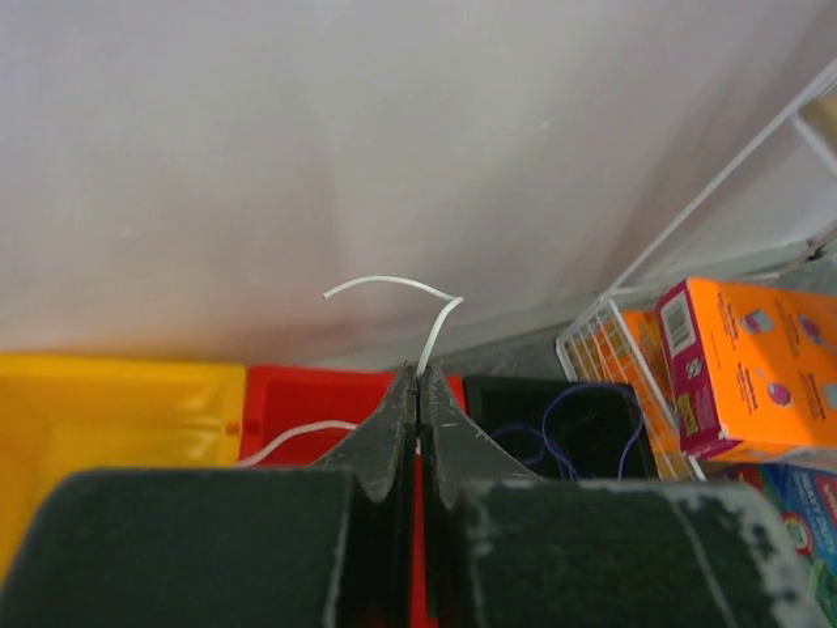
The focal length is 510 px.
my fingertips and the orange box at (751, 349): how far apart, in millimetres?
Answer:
245 millimetres
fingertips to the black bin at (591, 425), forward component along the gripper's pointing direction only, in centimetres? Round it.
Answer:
9 centimetres
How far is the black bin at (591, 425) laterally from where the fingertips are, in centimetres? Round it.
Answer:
right by 12 centimetres
